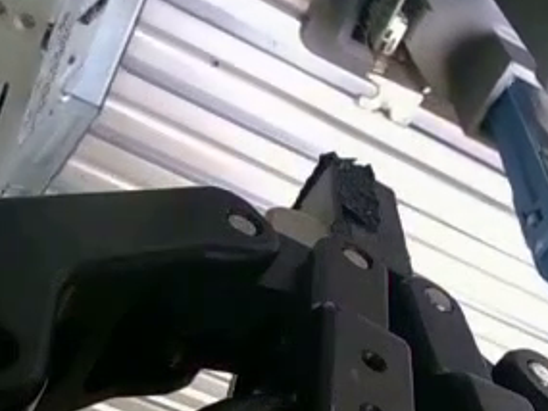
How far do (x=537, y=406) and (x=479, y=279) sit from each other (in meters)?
0.33

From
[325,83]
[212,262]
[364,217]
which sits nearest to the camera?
[212,262]

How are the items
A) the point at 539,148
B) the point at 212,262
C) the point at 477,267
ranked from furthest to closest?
the point at 477,267
the point at 539,148
the point at 212,262

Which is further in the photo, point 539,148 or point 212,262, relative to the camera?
point 539,148

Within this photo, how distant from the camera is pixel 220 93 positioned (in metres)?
0.37

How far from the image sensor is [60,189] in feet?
1.33

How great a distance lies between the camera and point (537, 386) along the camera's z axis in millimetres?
105

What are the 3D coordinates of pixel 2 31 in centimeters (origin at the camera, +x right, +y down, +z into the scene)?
(-6.5, -4.1, 18.8)

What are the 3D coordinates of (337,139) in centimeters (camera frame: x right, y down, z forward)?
(3.2, -3.3, 38.2)

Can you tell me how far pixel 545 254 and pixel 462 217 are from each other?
6.63 inches

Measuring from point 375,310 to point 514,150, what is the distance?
0.676ft

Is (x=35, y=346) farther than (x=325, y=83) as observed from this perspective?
No

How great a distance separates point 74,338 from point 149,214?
1.9cm

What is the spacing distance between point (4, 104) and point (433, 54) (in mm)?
214

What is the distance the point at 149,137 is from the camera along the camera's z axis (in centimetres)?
38.7

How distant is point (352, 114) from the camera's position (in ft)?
1.23

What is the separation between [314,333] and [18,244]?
0.04m

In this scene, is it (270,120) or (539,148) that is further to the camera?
(270,120)

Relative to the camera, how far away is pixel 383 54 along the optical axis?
0.881ft

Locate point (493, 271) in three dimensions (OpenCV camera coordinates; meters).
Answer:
(0.122, 0.037, 0.416)

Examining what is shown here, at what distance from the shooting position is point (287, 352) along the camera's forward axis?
0.10 meters

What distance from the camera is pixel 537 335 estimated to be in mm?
437

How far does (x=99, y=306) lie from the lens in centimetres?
9.1
